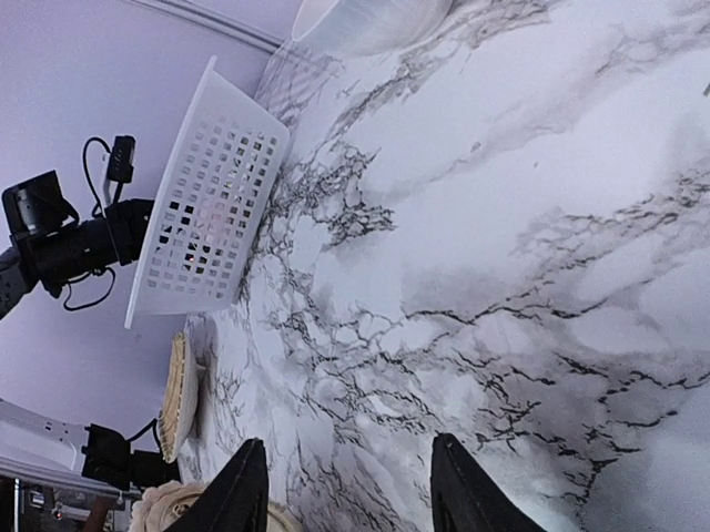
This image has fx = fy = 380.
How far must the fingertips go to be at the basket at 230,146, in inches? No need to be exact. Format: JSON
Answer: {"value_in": 11}
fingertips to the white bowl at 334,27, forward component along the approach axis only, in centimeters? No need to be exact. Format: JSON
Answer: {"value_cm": 14}
